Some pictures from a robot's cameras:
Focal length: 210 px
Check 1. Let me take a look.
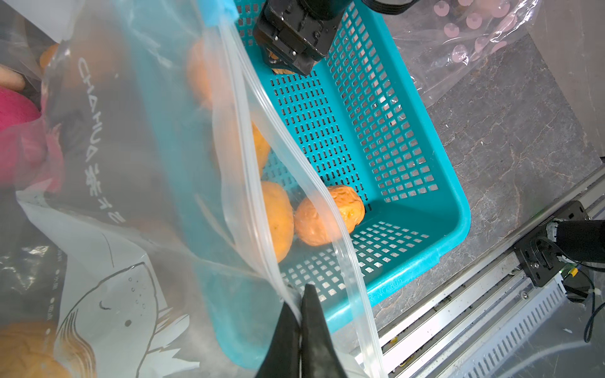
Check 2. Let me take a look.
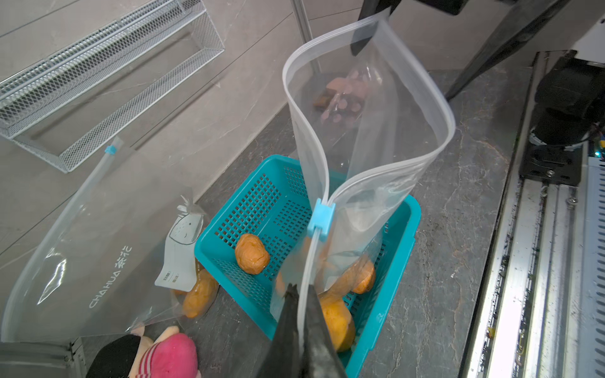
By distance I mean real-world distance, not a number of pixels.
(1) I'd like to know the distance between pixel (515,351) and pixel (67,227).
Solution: 561 millimeters.
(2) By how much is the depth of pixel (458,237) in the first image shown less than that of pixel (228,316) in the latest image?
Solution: 208 millimeters.
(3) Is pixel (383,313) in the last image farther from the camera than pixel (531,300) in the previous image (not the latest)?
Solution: No.
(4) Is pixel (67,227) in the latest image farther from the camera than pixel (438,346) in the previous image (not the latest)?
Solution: No.
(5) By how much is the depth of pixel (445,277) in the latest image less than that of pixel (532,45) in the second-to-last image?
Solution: 169 millimeters.
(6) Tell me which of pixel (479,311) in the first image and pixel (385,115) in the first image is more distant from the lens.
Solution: Pixel (479,311) in the first image.
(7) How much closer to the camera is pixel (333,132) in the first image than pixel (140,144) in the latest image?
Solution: 239 millimeters.
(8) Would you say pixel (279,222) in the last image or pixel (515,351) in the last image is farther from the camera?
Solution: Pixel (279,222) in the last image.
